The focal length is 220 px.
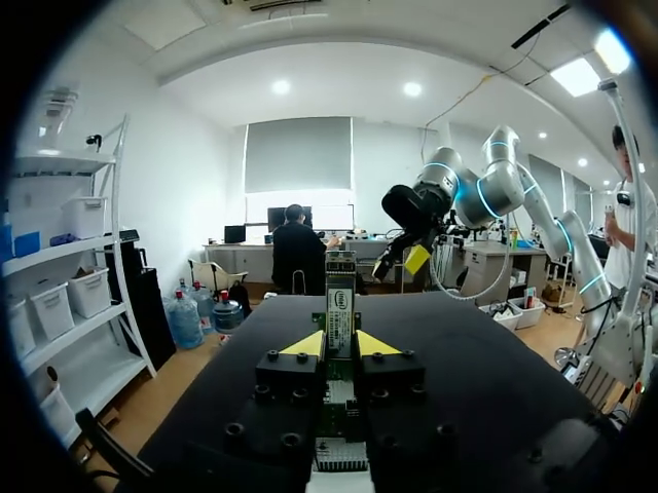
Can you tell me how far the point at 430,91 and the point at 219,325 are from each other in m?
3.223

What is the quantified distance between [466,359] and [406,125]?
343.1 centimetres

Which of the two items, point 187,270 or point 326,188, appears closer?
point 187,270

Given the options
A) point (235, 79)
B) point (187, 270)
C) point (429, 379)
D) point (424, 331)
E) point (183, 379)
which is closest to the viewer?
point (429, 379)

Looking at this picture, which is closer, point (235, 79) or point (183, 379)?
point (183, 379)

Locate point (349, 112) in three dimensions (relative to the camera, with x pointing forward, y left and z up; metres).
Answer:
(2.682, -0.142, 2.019)

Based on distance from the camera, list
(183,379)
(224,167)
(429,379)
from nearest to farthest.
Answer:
(429,379)
(183,379)
(224,167)

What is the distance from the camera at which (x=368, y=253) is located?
2969 millimetres

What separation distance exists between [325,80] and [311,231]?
5.631ft

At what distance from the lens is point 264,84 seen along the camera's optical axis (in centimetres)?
178.2

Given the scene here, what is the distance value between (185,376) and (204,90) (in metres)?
2.765

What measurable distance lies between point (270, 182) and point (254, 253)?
110.1 cm

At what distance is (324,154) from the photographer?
2.910m

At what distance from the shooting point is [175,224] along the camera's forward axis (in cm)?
185.2

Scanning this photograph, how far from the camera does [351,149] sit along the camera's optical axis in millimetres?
2898

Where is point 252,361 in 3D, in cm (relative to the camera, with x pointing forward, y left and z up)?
(36.0, 17.0, -21.5)

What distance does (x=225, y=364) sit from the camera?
0.336 metres

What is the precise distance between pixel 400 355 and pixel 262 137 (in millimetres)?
3548

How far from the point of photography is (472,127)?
99.92 inches

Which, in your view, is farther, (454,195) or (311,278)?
(311,278)

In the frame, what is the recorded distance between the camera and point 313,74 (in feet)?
5.588

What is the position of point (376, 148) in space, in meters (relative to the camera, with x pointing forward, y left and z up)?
(2.909, -0.553, 1.518)

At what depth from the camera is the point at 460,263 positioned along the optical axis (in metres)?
2.088
